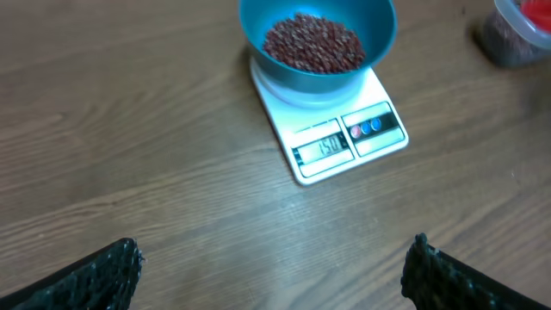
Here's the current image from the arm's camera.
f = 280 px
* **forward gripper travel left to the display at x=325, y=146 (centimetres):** 23.4
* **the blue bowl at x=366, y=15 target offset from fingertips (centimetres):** right: 10.9, then up: 7.6, then forward: 31.0
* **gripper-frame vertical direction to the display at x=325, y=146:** down
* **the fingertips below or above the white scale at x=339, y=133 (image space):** below
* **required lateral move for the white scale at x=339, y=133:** right
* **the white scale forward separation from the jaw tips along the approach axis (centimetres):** 24.5
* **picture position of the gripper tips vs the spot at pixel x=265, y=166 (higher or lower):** lower
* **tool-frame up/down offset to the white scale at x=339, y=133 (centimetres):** down: 5.3
